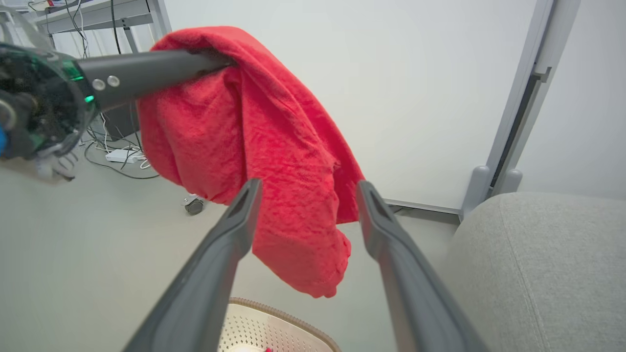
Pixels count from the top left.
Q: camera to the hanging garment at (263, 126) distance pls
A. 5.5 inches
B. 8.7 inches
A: A
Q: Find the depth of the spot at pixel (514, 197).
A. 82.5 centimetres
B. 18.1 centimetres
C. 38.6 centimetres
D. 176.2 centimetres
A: C
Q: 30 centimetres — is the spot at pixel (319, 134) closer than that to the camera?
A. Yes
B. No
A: A
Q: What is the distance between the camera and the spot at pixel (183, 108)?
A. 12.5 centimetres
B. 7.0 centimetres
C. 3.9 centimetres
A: A
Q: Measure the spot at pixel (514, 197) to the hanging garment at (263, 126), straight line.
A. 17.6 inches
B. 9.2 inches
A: A
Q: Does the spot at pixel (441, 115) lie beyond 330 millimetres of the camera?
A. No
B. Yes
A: B
